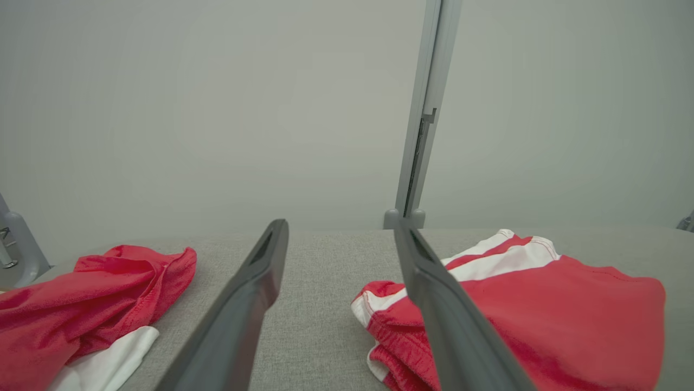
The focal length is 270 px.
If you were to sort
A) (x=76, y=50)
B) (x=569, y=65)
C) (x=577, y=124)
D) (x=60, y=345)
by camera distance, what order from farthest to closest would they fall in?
1. (x=577, y=124)
2. (x=569, y=65)
3. (x=76, y=50)
4. (x=60, y=345)

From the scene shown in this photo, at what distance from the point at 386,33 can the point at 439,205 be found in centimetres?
44.3

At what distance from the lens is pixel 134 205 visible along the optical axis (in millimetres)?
637

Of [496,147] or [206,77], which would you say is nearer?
[206,77]

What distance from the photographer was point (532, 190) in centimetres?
74.7

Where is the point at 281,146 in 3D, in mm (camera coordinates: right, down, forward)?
(-156, -141, 616)

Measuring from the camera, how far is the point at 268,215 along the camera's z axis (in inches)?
27.18

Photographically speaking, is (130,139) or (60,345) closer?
(60,345)

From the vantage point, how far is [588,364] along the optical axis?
0.509 feet

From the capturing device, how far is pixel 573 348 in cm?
16.2

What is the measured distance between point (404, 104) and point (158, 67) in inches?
20.42

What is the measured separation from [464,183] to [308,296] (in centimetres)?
59.6

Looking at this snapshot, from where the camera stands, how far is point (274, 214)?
2.273 ft

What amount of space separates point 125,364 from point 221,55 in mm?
542

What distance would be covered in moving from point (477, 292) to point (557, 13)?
0.669m

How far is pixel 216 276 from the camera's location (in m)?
0.283

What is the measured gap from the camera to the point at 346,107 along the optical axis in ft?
1.944

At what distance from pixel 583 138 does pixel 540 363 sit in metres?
0.777

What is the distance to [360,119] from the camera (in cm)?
60.8

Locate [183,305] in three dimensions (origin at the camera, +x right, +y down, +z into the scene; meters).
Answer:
(-0.154, 0.091, 0.243)

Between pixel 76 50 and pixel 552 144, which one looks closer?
pixel 76 50

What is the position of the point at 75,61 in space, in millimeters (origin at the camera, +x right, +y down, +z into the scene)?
(-538, -289, 485)

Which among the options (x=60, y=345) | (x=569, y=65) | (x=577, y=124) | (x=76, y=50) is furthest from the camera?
(x=577, y=124)
